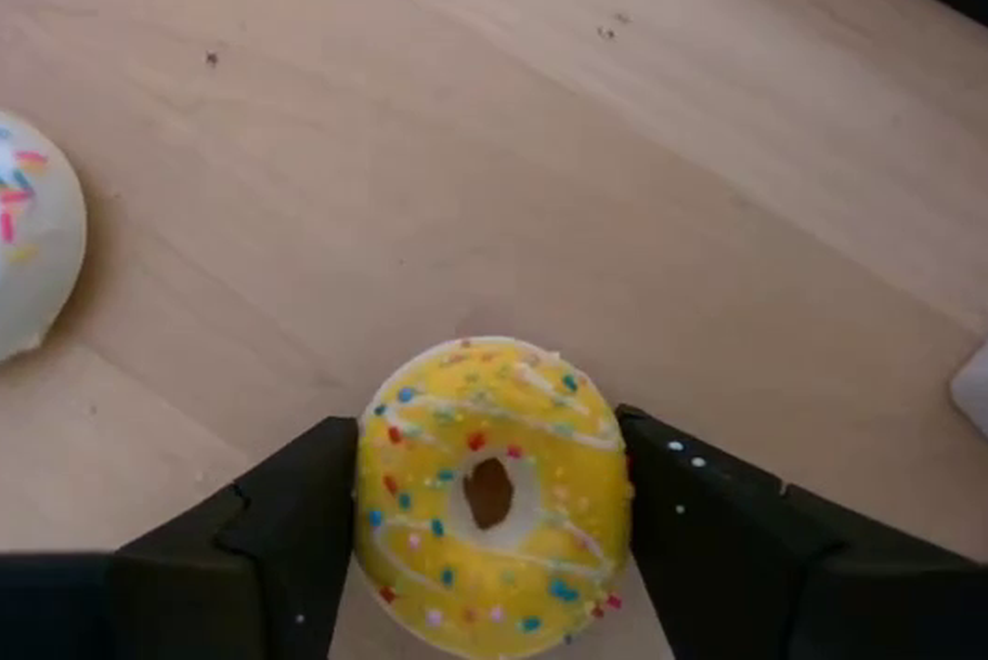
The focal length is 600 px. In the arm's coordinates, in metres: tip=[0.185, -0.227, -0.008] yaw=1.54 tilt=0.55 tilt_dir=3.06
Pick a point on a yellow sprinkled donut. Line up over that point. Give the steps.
Yellow sprinkled donut: at (493, 493)
Going straight down, the gripper lands at: (487, 432)
Error right in the picture ≈ -0.001 m
Error up in the picture ≈ -0.010 m
Picture right, in the arm's axes = (cos(yaw), sin(yaw)) = (cos(1.54), sin(1.54)) = (0.031, 1.000)
Picture up, in the arm's axes = (-sin(yaw), cos(yaw)) = (-1.000, 0.031)
Move = error right · picture right + error up · picture up = -0.001 · (0.031, 1.000) + (-0.010) · (-1.000, 0.031) = (0.010, -0.001) m
Target = tip + move = (0.185, -0.227) + (0.010, -0.001) = (0.195, -0.228) m
Length of the move = √(0.010² + (-0.001)²) = 0.010 m
Lined up before the move (within 0.02 m)? 0.010 < 0.02, so yes
